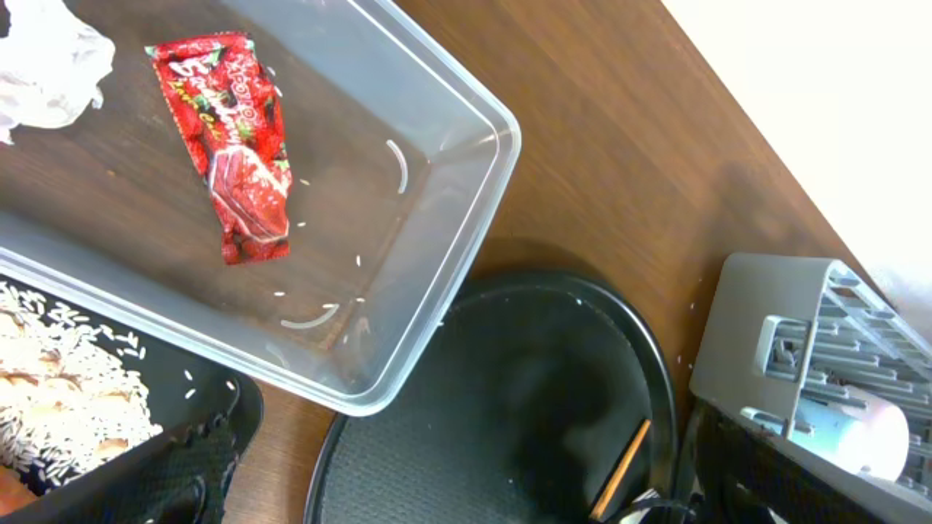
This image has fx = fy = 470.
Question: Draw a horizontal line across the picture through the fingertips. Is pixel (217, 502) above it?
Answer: no

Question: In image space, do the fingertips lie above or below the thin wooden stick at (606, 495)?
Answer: above

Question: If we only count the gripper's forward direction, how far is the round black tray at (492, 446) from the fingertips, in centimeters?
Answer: 20.9 centimeters

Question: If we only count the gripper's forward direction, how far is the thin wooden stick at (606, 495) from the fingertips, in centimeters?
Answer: 23.4 centimeters

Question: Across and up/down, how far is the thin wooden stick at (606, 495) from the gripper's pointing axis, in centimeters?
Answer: 13.3 centimeters right, 32.3 centimeters down

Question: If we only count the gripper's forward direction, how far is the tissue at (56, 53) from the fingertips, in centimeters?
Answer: 18.7 centimeters

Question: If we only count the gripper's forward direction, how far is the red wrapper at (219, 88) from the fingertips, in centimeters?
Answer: 21.8 centimeters

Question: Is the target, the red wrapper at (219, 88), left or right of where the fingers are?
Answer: left

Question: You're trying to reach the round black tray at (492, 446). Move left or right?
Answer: right

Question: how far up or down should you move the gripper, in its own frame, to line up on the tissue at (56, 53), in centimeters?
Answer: 6.4 centimeters up

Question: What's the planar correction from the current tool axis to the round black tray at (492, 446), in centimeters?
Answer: 2.1 centimeters right, 23.0 centimeters down

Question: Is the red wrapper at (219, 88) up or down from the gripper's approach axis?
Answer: up

